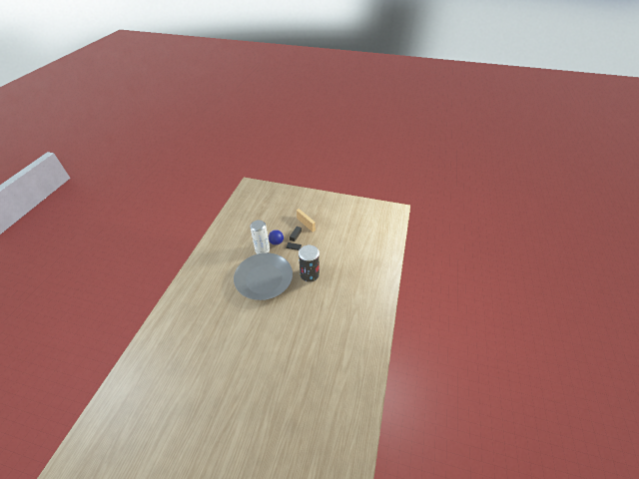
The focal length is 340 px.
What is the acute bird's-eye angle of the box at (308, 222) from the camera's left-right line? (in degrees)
50
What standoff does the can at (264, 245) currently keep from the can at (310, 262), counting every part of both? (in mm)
148
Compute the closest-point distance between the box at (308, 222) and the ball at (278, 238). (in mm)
109
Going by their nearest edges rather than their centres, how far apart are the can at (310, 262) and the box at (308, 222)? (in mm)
172
